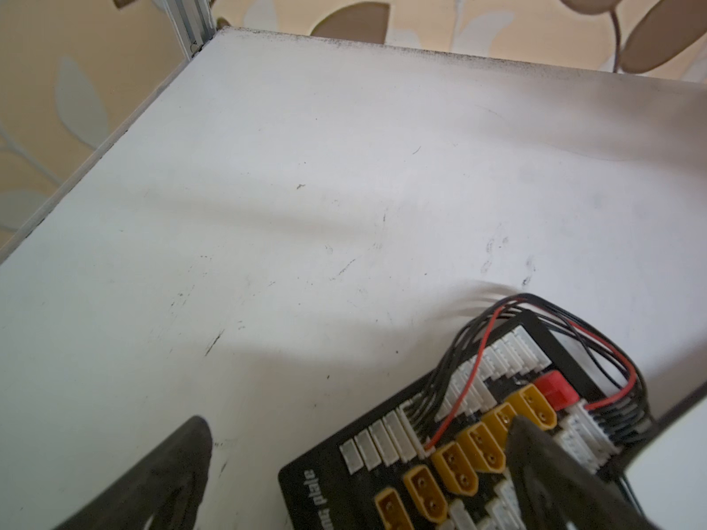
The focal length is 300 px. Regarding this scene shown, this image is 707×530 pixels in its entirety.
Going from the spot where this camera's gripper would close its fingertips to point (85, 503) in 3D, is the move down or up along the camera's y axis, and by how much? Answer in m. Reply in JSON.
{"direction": "down", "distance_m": 0.041}

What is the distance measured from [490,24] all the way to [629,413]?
1.243 ft

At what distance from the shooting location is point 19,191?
246 mm

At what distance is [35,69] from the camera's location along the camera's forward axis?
243 millimetres

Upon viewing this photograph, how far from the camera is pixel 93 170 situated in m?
0.225

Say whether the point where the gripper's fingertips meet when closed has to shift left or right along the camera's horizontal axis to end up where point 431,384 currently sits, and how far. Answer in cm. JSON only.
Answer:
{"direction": "right", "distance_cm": 3.2}

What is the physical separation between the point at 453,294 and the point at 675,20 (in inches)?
15.47

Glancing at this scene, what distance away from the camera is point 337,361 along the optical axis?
0.503 ft

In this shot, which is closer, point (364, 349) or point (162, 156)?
point (364, 349)

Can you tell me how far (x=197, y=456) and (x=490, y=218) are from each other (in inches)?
7.89

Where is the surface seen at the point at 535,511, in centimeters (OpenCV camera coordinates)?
(5.0, 6.3, 7.9)

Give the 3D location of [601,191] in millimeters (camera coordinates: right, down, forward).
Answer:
(187, -52, 217)

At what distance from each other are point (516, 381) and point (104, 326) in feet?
0.695

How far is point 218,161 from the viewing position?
23.2 cm

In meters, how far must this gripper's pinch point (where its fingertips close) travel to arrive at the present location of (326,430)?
0.051

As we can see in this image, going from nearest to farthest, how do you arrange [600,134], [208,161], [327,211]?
[327,211], [208,161], [600,134]

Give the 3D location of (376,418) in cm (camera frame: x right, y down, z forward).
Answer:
(1.0, 6.1, 12.5)

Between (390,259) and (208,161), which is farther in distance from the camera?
(208,161)

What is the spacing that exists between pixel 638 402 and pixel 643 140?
0.241 meters

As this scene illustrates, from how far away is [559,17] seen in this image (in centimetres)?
31.3

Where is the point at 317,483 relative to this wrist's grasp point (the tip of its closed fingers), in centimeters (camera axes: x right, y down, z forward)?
(-1.6, 2.8, 2.0)

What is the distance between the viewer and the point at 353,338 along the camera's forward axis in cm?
15.9

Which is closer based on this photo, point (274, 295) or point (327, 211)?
point (274, 295)

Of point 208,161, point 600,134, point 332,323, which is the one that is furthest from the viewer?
point 600,134

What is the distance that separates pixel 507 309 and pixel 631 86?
32.1 centimetres

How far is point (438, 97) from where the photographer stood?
11.08 inches

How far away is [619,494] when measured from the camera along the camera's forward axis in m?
0.107
